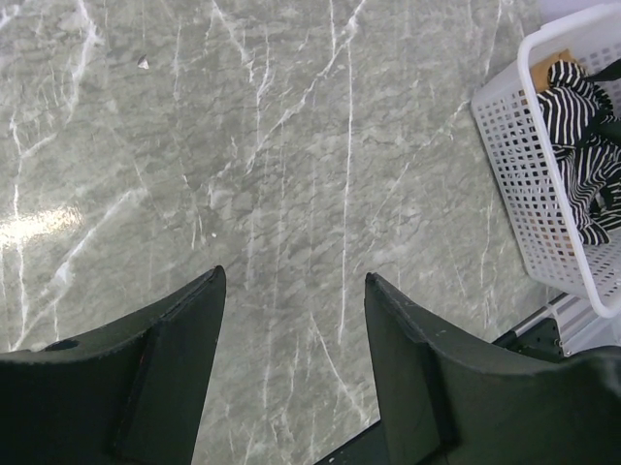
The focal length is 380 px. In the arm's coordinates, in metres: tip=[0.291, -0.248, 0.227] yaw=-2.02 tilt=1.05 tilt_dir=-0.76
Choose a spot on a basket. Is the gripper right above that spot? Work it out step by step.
Basket: pixel (580, 270)
Spot straight below the gripper: (190, 273)
Error right in the picture ≈ 0.416 m
Error up in the picture ≈ 0.005 m
Picture right, in the arm's axes = (cos(yaw), sin(yaw)) = (cos(-2.02), sin(-2.02)) = (-0.434, -0.901)
Picture up, in the arm's axes = (-sin(yaw), cos(yaw)) = (0.901, -0.434)
Move = error right × picture right + error up × picture up = 0.416 × (-0.434, -0.901) + 0.005 × (0.901, -0.434) = (-0.176, -0.377) m
New position = tip + move = (0.291, -0.248) + (-0.176, -0.377) = (0.115, -0.625) m
Distance to move = √((-0.176)² + (-0.377)²) = 0.416 m
Lined up (within 0.02 m)? 0.416 ≥ 0.02, so no
